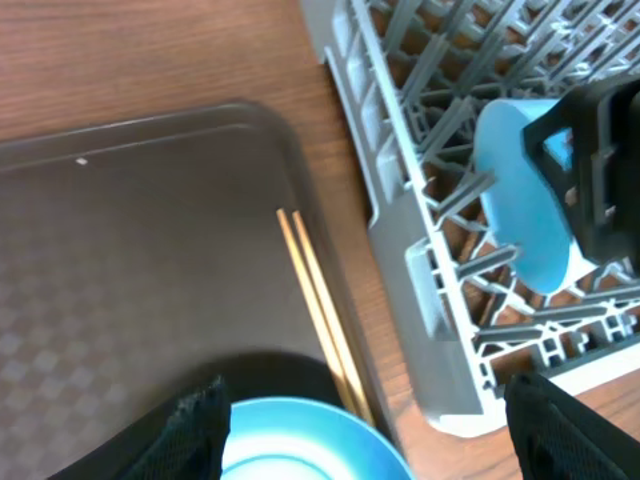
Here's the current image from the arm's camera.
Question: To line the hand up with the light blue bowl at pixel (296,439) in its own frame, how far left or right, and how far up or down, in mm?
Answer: left by 48 and down by 172

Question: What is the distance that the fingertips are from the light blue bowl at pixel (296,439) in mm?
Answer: 220

